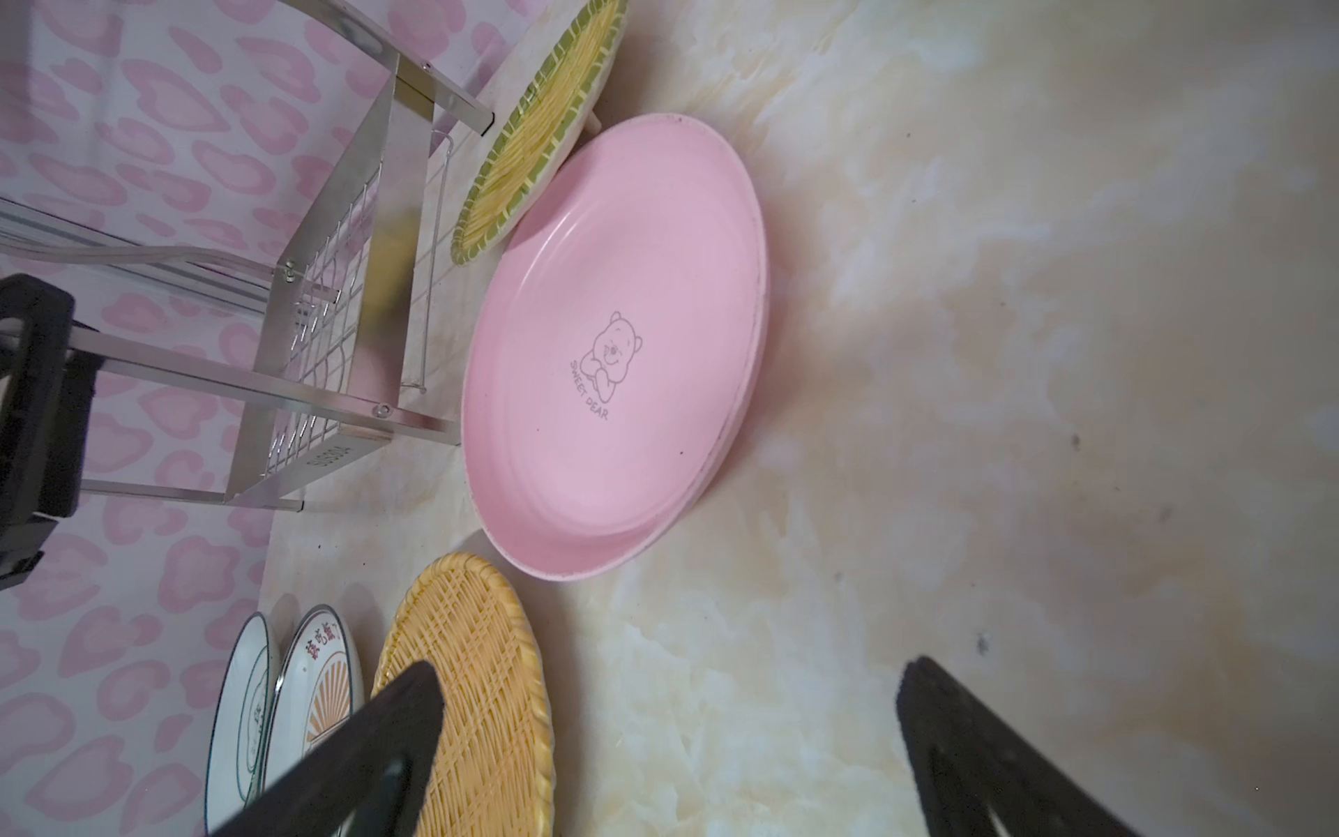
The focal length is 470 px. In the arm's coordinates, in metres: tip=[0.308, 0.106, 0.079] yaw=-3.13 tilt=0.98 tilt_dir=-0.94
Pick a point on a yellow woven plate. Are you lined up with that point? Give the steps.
Yellow woven plate: pixel (462, 626)
Where the gripper would land if lowered straight down: (819, 645)
Gap right in the image ≈ -0.199 m
Gap up in the image ≈ -0.009 m (as if seen from straight overhead; perspective puts the point's pixel above the landing spot)
Image right, in the arm's axes = (cos(yaw), sin(yaw)) = (cos(-3.13), sin(-3.13)) = (-1.000, -0.012)
Image up, in the arm's axes = (-sin(yaw), cos(yaw)) = (0.012, -1.000)
Move = gap right · image right + gap up · image up = -0.199 · (-1.000, -0.012) + (-0.009) · (0.012, -1.000) = (0.199, 0.011) m
Goal = tip + move = (0.308, 0.106) + (0.199, 0.011) = (0.507, 0.117) m
Length of the move = √(0.199² + 0.011²) = 0.199 m
Lined up (within 0.02 m)? 0.199 ≥ 0.02, so no
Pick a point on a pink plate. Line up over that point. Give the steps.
Pink plate: pixel (611, 373)
Where the gripper would land if lowered straight down: (819, 645)
Gap right in the image ≈ -0.095 m
Gap up in the image ≈ 0.108 m
Image right, in the arm's axes = (cos(yaw), sin(yaw)) = (cos(-3.13), sin(-3.13)) = (-1.000, -0.012)
Image up, in the arm's axes = (-sin(yaw), cos(yaw)) = (0.012, -1.000)
Move = gap right · image right + gap up · image up = -0.095 · (-1.000, -0.012) + 0.108 · (0.012, -1.000) = (0.096, -0.107) m
Goal = tip + move = (0.308, 0.106) + (0.096, -0.107) = (0.404, -0.001) m
Length of the move = √(0.096² + (-0.107)²) = 0.144 m
Lined up to begin with (within 0.02 m)? 0.144 ≥ 0.02, so no
